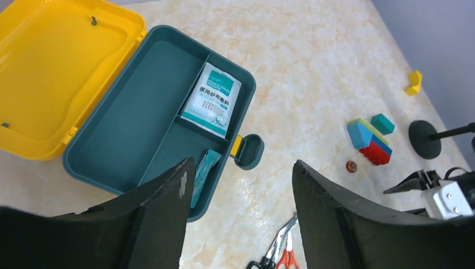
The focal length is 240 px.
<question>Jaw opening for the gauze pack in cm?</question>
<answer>5.8cm</answer>
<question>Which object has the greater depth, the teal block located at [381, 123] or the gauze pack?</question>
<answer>the teal block</answer>
